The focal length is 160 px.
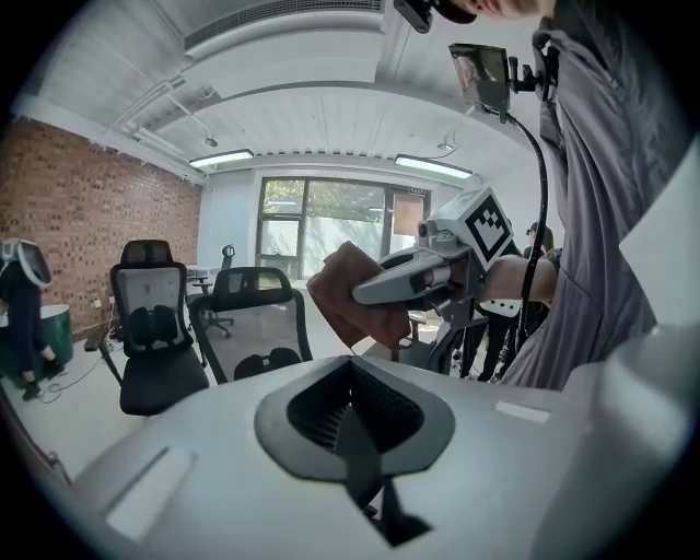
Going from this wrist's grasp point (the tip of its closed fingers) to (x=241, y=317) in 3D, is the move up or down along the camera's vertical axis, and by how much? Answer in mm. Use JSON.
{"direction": "down", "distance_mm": 123}

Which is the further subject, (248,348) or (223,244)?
(223,244)

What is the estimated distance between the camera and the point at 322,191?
3138 mm

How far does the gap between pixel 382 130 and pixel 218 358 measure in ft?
9.80

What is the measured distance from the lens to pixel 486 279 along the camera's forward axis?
0.14m

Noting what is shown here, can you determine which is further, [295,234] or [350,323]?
[295,234]

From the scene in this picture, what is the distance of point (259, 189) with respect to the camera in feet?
9.73

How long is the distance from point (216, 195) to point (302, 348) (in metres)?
3.92

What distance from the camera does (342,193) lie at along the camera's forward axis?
3.16 meters

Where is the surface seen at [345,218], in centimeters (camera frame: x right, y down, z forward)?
(-9.0, -115.7, 321.5)

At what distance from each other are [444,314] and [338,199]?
11.168ft

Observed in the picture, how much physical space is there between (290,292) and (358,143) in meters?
2.81

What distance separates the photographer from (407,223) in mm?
3266

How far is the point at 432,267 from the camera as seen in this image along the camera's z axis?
15.5 centimetres

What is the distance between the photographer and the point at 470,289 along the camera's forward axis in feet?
0.48

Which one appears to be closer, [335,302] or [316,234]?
[335,302]

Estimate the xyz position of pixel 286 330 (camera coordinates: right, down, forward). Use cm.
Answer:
(-30.3, 26.4, 73.8)

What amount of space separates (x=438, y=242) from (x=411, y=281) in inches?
2.24

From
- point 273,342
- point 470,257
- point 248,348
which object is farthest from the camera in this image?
point 273,342

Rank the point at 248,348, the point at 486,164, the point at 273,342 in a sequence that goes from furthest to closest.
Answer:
the point at 486,164, the point at 273,342, the point at 248,348

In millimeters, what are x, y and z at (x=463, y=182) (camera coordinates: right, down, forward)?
(2424, -2002, 2842)

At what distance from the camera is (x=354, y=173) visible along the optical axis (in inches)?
113.62

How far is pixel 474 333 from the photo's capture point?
121.4cm

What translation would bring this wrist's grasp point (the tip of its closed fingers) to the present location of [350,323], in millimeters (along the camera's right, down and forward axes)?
(-7, 0, 71)

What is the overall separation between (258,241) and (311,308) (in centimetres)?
191.0

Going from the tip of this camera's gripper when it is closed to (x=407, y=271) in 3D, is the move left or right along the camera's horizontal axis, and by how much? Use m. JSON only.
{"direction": "right", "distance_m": 0.049}

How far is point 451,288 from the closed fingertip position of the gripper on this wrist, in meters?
0.13
